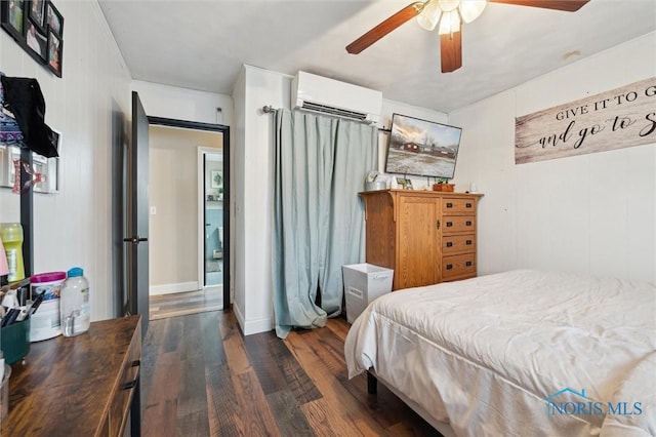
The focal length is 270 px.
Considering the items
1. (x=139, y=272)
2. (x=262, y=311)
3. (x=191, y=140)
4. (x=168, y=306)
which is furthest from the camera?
(x=191, y=140)

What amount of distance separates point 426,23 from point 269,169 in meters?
1.64

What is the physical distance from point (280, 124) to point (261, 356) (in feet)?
6.42

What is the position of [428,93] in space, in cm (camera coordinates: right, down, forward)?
(113, -140, 298)

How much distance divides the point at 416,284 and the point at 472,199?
1.29m

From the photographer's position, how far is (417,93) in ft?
9.77

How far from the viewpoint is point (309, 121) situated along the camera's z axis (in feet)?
8.38

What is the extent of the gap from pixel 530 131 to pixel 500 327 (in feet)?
8.18

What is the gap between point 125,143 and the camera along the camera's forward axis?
2.33 metres

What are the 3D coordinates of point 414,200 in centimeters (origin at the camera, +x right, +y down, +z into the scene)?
(88, -18, 269)

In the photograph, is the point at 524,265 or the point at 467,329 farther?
the point at 524,265

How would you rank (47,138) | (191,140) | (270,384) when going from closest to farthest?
(47,138) → (270,384) → (191,140)

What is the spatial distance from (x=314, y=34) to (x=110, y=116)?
1.62 m

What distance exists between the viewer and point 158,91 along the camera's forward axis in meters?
2.70

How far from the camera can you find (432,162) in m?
3.33

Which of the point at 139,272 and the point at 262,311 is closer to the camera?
the point at 139,272

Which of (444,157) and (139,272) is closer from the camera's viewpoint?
(139,272)

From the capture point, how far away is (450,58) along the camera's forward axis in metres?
1.71

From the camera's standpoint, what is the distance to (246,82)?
7.84 feet

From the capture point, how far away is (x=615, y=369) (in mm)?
781

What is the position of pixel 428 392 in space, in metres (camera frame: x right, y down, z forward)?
(0.42, 0.72, 1.10)

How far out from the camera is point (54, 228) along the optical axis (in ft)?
3.84

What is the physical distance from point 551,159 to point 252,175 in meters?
2.84
